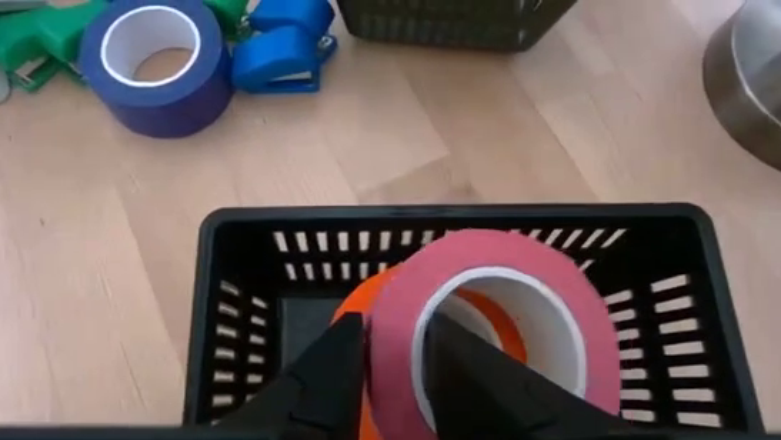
How far past the fingertips, in the pointing direction, is the blue roll at (157,65)?
0.142 metres.
The gripper needs to line up with the black basket at (229,227); what side-to-side move does that take?
0.049 metres to the left.
does the tool need to go right to center on the blue roll at (157,65)
No.
Robot self-check: advance 0.02 metres in gripper direction; still short of the black basket at (229,227)?
Yes.
